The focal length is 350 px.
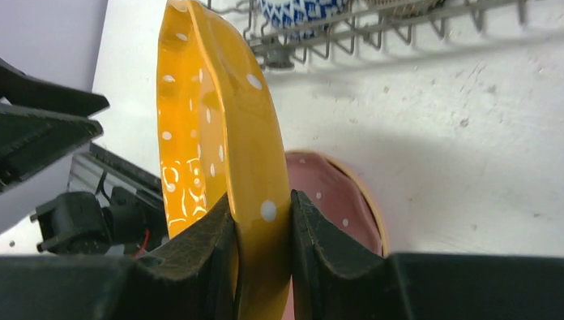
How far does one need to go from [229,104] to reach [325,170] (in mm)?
233

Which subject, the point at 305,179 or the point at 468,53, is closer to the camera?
the point at 468,53

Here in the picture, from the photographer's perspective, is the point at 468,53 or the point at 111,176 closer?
the point at 468,53

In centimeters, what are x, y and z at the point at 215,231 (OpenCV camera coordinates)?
(-1.8, 1.9, 9.4)

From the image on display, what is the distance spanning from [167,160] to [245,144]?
0.15 metres

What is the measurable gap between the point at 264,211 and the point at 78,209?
45.3 cm

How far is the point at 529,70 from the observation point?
28.0 cm

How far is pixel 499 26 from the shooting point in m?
0.29

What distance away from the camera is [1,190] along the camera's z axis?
254 millimetres

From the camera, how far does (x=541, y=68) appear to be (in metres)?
0.28

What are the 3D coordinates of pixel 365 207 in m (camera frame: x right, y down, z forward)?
(0.071, 0.040, 0.303)

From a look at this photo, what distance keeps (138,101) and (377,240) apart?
0.49 m

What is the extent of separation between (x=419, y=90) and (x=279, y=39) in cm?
18.6

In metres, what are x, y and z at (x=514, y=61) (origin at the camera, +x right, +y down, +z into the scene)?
(0.189, -0.080, 0.286)

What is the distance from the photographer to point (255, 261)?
113 millimetres

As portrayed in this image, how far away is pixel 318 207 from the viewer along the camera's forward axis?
344mm

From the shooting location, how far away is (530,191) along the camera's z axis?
0.28 m

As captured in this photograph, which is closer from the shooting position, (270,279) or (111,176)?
(270,279)

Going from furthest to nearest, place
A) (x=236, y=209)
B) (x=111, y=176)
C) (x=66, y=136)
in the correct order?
(x=111, y=176)
(x=66, y=136)
(x=236, y=209)

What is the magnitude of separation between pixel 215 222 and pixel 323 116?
303mm

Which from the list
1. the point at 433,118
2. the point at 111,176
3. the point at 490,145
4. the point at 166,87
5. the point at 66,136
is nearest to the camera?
the point at 166,87

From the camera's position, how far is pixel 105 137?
676 millimetres

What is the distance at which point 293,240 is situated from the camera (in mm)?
115
